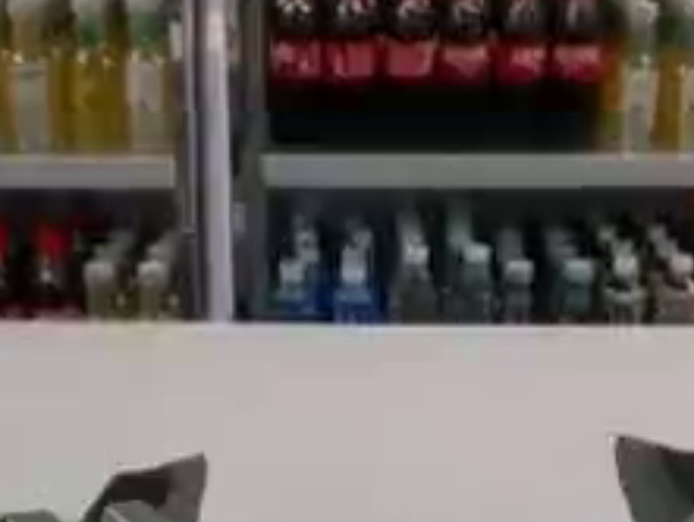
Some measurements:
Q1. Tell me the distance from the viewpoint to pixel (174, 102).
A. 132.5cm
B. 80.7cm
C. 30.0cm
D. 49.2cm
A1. A

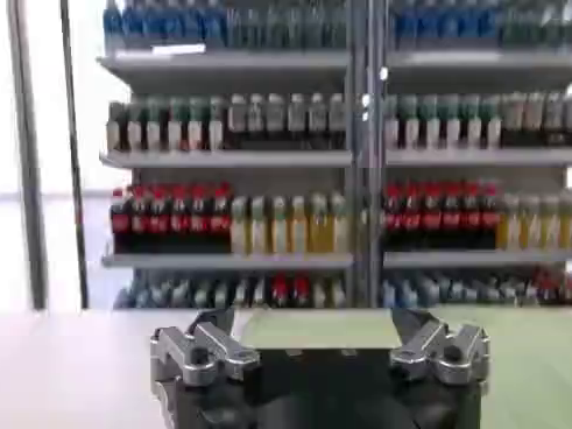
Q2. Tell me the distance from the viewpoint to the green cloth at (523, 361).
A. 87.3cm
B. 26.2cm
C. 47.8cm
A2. C

